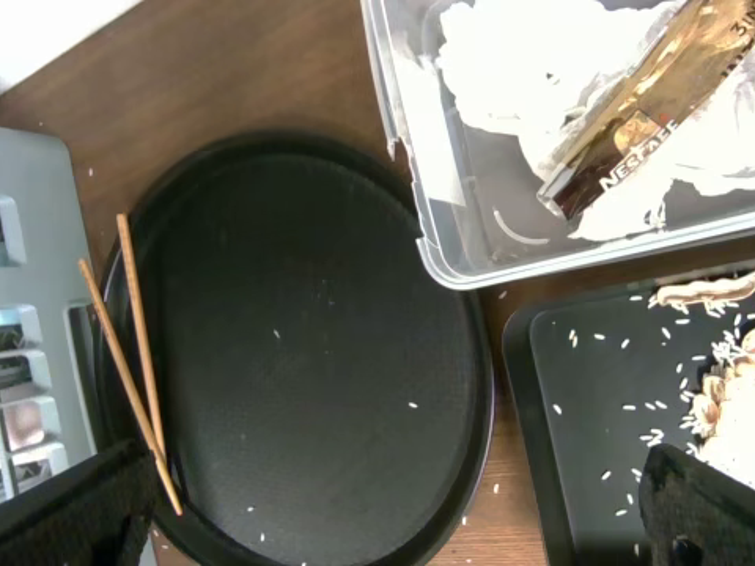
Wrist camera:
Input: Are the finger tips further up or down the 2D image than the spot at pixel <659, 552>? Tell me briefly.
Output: The finger tips are further up in the 2D image.
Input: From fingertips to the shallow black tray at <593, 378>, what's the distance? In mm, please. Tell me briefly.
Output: 248 mm, roughly.
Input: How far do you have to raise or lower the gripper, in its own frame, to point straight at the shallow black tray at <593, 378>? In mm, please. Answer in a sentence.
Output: Move the gripper 111 mm down.
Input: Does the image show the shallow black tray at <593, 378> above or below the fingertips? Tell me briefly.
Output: The shallow black tray at <593, 378> appears above the fingertips in the image.
